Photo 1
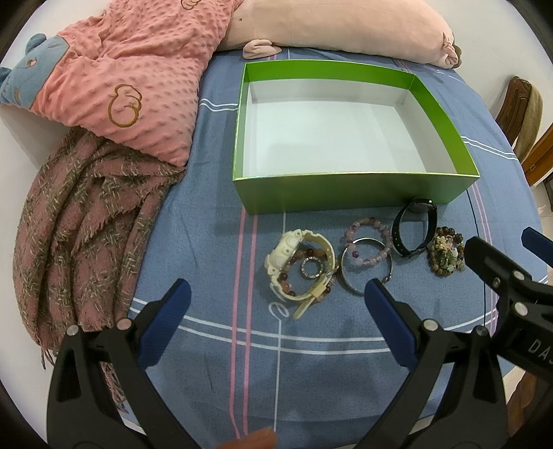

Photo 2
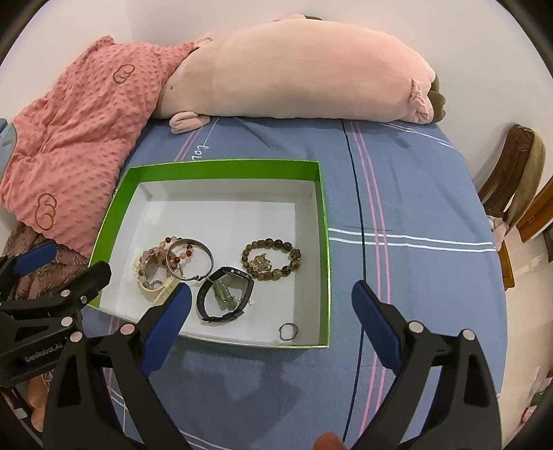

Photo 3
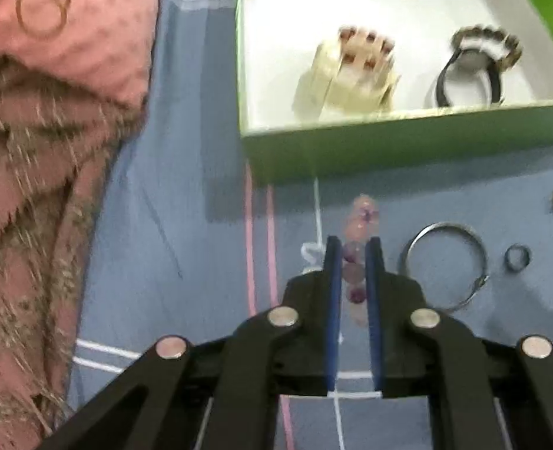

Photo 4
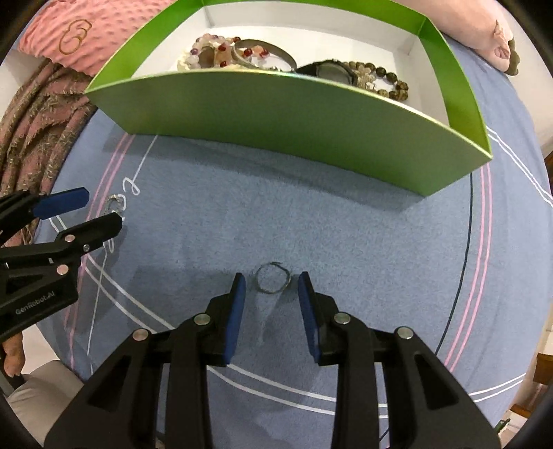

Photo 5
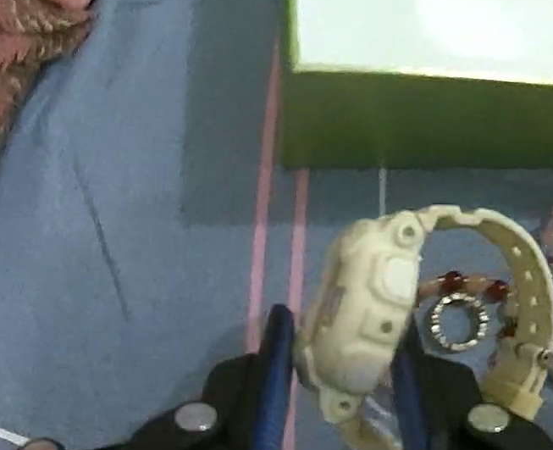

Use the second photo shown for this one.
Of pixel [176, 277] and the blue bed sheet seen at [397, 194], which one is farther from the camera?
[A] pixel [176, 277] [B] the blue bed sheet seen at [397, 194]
B
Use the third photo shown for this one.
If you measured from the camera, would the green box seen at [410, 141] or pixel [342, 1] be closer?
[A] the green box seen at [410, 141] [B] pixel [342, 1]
A
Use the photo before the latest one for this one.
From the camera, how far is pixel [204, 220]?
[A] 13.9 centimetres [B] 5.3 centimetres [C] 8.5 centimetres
A
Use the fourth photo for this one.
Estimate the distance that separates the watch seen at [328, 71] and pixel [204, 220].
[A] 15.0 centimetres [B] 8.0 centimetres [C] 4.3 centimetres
A
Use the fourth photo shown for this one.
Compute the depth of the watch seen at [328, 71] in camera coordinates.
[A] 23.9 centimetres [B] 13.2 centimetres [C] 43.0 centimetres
B
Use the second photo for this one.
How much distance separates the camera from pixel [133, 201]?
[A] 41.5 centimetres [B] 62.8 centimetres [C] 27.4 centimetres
C
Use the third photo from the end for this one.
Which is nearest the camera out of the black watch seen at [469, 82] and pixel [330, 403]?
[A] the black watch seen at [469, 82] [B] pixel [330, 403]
B
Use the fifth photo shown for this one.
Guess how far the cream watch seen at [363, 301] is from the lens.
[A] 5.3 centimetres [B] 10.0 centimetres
B
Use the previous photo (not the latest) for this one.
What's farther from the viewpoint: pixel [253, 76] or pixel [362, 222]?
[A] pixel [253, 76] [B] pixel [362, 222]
B
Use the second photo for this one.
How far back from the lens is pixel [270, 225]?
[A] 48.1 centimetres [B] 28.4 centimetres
B
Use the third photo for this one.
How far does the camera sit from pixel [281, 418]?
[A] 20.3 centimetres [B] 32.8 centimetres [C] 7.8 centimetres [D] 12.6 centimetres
A
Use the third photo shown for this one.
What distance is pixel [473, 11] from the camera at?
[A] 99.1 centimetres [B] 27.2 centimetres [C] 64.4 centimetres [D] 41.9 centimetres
B
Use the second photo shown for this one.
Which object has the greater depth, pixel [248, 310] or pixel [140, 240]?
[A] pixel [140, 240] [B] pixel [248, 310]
A
